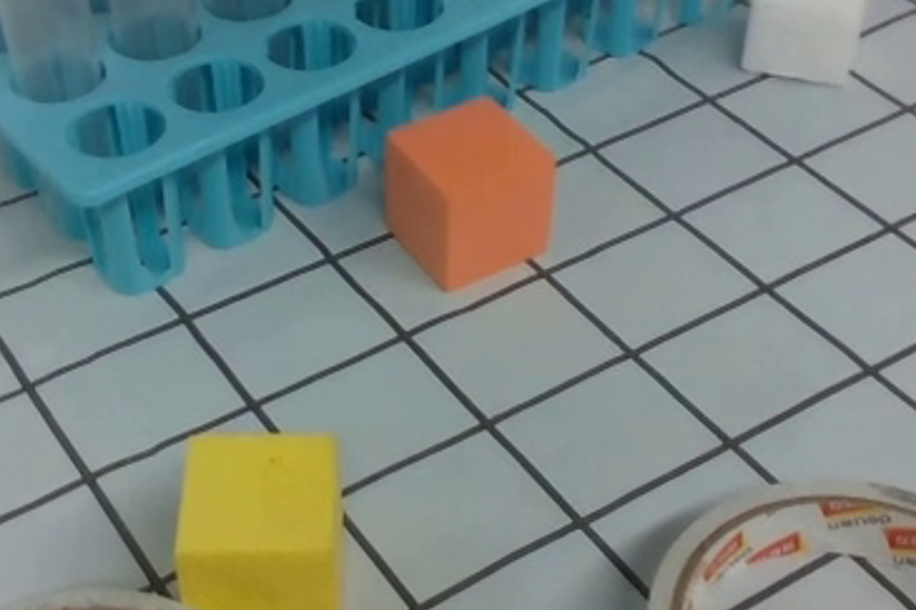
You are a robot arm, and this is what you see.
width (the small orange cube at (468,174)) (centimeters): 5.0
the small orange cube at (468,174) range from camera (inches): 16.2
